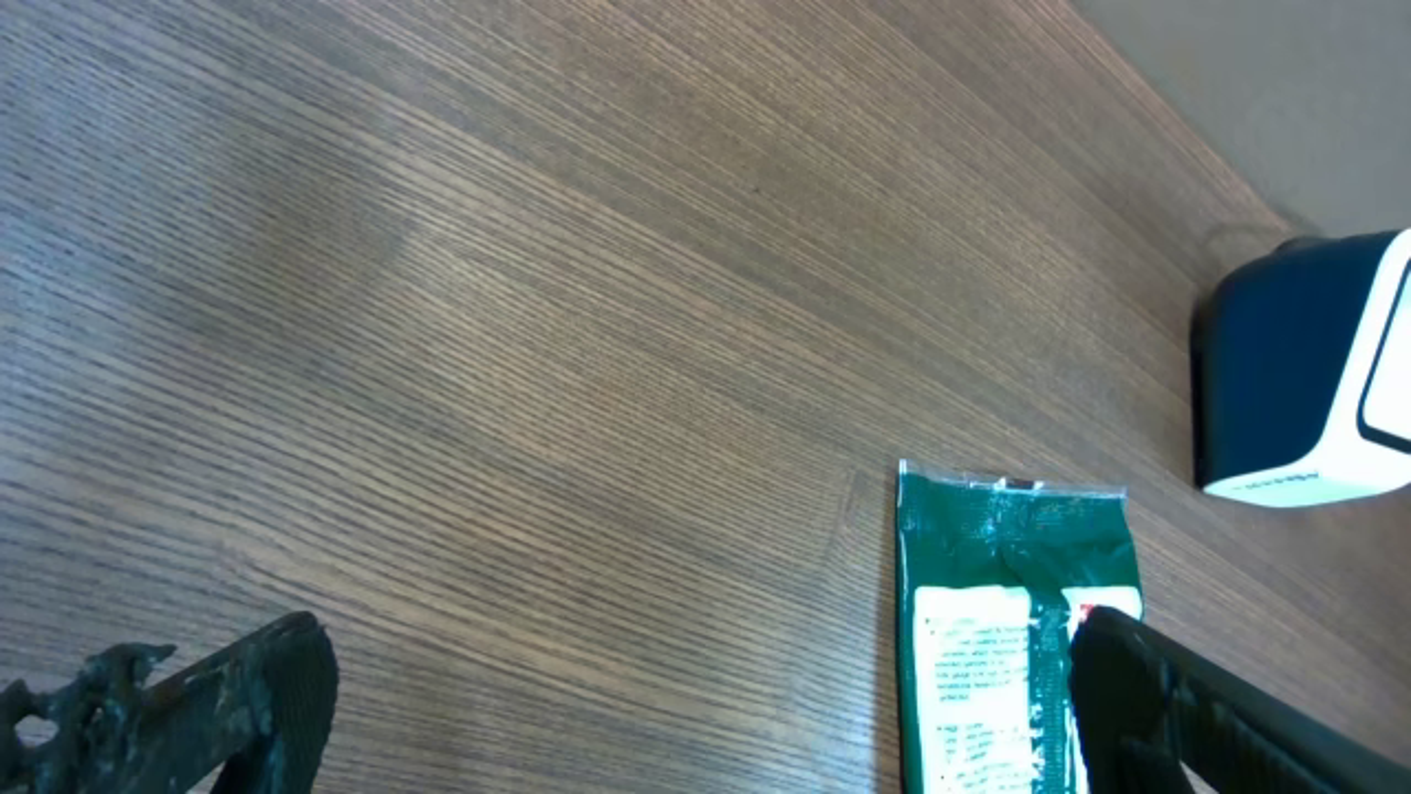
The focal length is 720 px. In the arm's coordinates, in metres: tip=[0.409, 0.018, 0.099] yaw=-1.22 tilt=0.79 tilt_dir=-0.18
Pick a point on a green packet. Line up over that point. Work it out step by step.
Green packet: pixel (1017, 554)
Going straight down, the gripper lands at: (512, 594)
Offset right in the image ≈ 0.194 m
Offset up in the image ≈ 0.012 m
Image right, in the arm's axes = (cos(yaw), sin(yaw)) = (cos(-1.22), sin(-1.22)) = (0.344, -0.939)
Image up, in the arm's axes = (-sin(yaw), cos(yaw)) = (0.939, 0.344)
Move = offset right · image right + offset up · image up = 0.194 · (0.344, -0.939) + 0.012 · (0.939, 0.344) = (0.078, -0.178) m
Goal = tip + move = (0.409, 0.018) + (0.078, -0.178) = (0.487, -0.160) m
Length of the move = √(0.078² + (-0.178)²) = 0.194 m
Lined up to begin with (within 0.02 m)? 0.194 ≥ 0.02, so no
